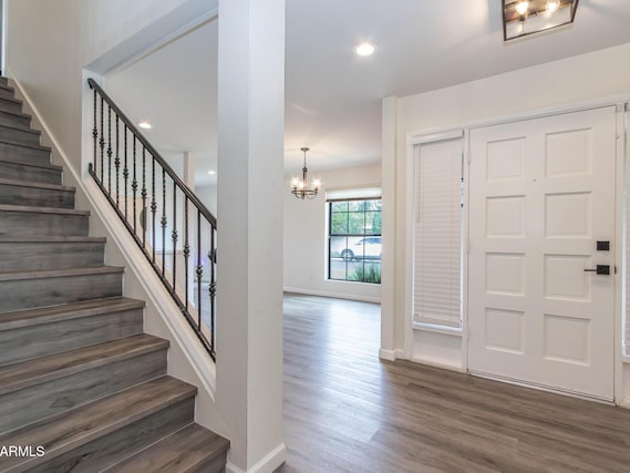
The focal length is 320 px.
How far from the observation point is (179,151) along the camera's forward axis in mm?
5505

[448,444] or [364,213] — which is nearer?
[448,444]

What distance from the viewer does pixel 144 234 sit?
2229 millimetres

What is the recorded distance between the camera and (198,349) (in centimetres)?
170

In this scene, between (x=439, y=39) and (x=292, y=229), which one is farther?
(x=292, y=229)

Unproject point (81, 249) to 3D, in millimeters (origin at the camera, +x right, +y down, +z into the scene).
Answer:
(-1543, 88, 2154)

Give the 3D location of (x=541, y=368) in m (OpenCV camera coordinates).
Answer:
(1.82, 1.05, 2.56)

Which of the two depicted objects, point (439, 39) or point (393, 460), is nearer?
point (393, 460)

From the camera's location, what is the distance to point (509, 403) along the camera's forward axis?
7.66ft

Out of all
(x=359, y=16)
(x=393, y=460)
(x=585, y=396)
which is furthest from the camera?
(x=585, y=396)

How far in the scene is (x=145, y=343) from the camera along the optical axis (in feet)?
5.71

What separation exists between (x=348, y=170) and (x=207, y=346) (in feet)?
17.7

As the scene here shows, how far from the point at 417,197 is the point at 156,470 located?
9.27ft

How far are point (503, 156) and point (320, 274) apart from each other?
4.75 meters

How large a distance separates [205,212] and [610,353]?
297 centimetres

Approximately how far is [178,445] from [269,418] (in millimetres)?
415

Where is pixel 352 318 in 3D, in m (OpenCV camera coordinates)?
(0.58, 1.26, 4.95)

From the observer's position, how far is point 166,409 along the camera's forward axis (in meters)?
1.53

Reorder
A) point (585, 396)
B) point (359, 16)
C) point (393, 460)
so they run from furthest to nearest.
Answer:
point (585, 396), point (359, 16), point (393, 460)

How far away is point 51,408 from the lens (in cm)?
137

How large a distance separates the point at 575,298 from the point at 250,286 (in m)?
2.52

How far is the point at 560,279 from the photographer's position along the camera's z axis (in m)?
2.52

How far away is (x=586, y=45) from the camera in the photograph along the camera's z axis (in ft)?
7.58
